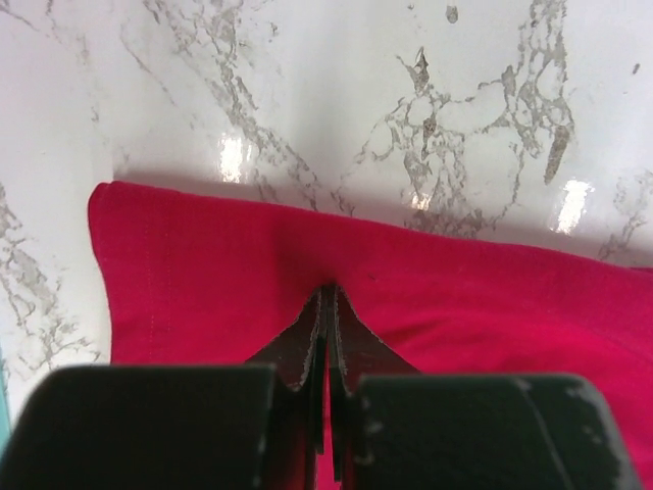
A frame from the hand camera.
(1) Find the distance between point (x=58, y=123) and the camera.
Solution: 13.2 cm
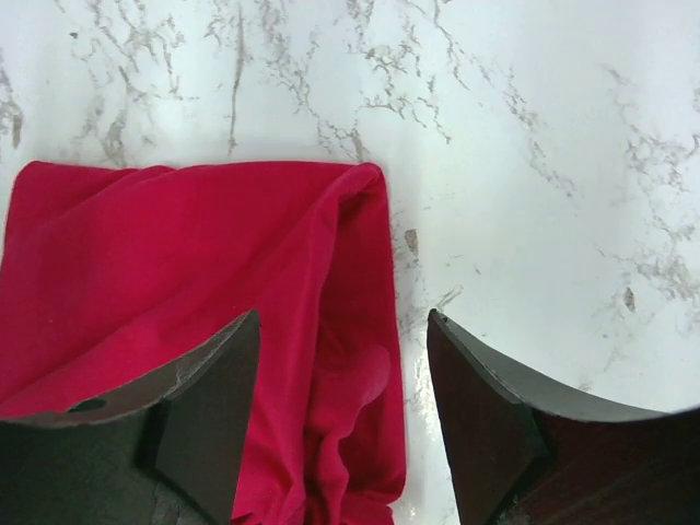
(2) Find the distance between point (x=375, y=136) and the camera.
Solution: 25.0 cm
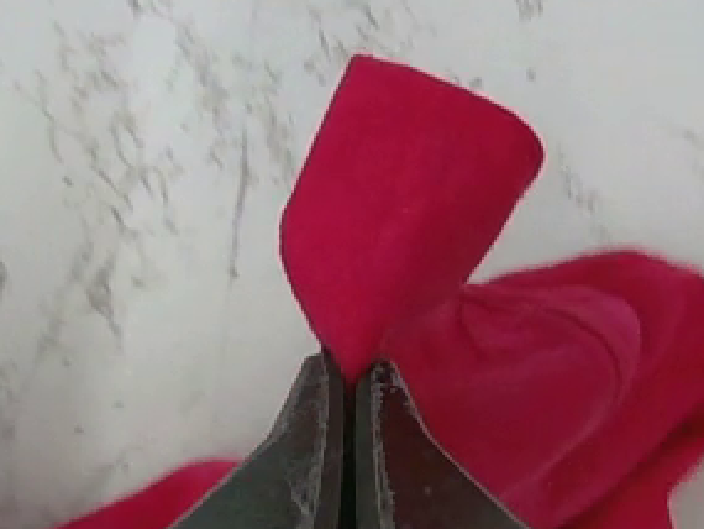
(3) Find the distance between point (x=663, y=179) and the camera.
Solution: 43.3 cm
